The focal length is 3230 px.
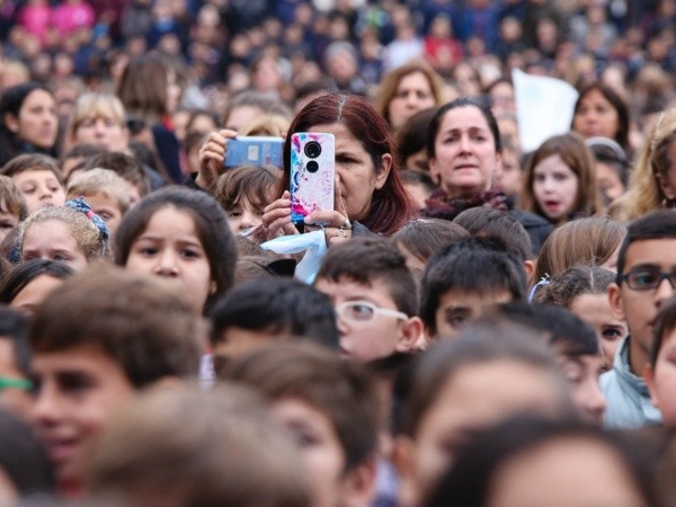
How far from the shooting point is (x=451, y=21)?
167 feet

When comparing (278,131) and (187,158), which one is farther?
(187,158)

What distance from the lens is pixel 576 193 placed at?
17845mm

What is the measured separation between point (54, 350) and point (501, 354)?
3.88ft

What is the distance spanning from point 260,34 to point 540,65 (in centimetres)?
735

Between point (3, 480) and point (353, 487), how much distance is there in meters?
1.08

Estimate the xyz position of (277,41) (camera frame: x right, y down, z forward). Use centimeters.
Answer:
(-92, -324, 4924)

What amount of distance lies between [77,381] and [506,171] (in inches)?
503

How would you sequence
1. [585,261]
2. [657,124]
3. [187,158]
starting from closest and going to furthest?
[585,261]
[657,124]
[187,158]

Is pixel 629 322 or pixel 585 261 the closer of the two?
pixel 629 322

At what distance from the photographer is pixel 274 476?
5761 millimetres

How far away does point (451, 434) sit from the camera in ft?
22.0

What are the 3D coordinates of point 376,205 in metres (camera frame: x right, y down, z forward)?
(0.16, -0.20, 13.32)

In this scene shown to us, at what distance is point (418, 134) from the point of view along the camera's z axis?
17.8 metres

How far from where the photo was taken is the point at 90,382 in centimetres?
762

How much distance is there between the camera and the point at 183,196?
429 inches

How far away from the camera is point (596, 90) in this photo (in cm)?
2194

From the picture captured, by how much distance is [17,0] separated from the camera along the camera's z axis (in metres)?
48.9

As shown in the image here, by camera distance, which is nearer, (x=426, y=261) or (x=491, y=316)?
(x=491, y=316)

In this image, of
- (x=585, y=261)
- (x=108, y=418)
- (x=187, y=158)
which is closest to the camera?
(x=108, y=418)

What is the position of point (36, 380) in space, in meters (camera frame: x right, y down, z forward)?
(-0.73, 0.31, 7.81)

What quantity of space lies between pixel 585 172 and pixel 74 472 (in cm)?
1074

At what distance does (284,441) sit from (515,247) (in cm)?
719
